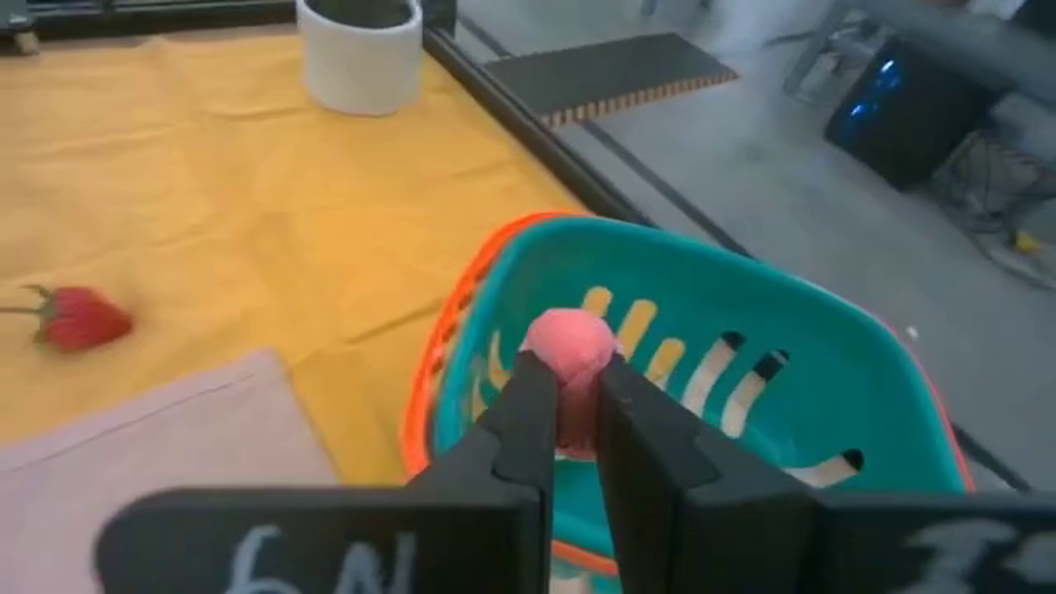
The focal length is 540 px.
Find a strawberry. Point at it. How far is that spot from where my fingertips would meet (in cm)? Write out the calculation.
Where the fingertips would meet: pixel (576, 388), depth ≈ 10.9 cm
Strawberry: pixel (86, 322), depth ≈ 26.6 cm
Ahead = object depth - fingertip depth = 26.6 - 10.9 = 15.7 cm
Right of the fingertips ≈ -23.0 cm
Down from the fingertips ≈ -0.5 cm
Straight-line distance = √(ahead² + right² + down²) = √(15.7² + (-23.0)² + (-0.5)²) = 27.9 cm
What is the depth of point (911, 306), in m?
1.836
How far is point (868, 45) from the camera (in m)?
2.625
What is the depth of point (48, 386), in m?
0.259
